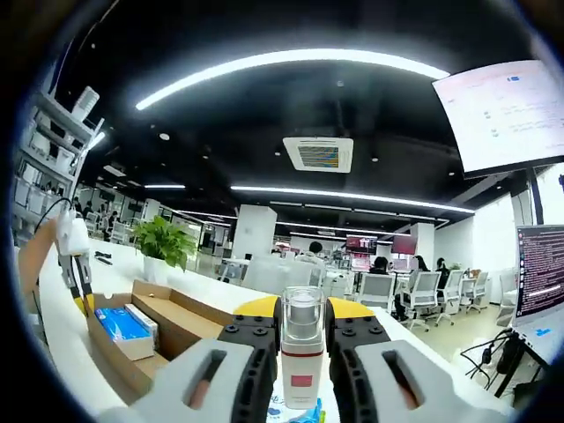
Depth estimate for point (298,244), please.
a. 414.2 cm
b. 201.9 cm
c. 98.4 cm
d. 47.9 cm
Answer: a
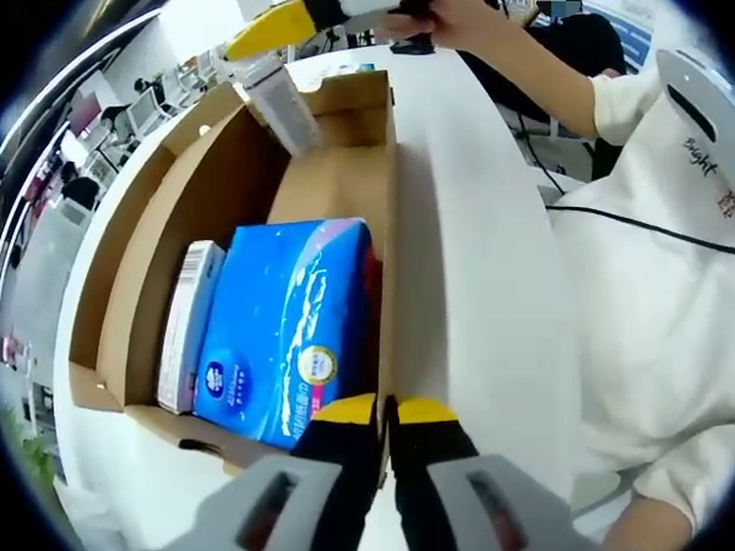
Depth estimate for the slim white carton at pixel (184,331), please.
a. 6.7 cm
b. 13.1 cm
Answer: b
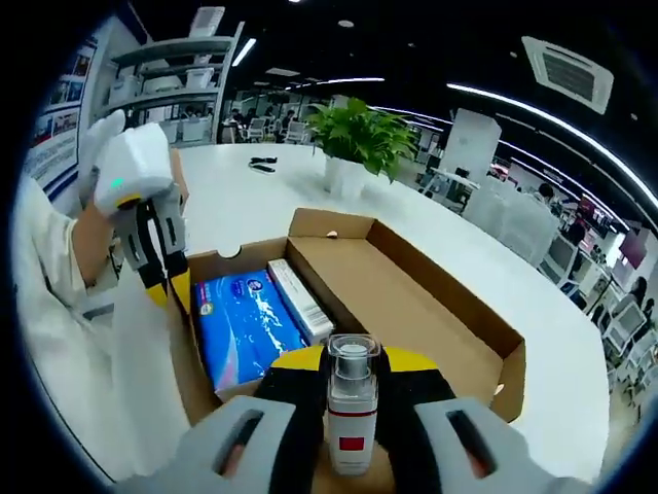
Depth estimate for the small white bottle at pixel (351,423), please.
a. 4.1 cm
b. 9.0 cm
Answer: b
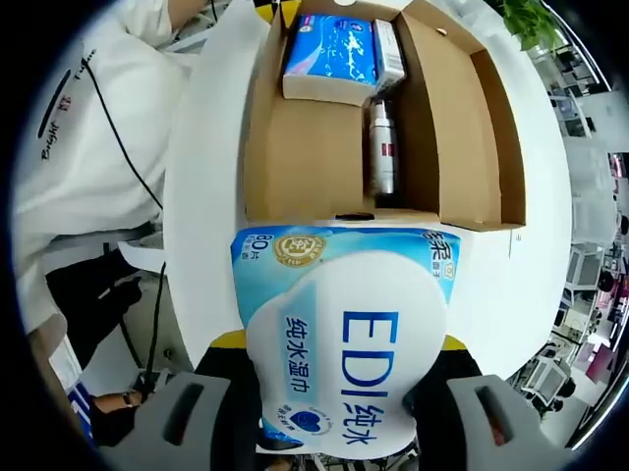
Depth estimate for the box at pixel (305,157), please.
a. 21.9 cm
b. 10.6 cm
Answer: a
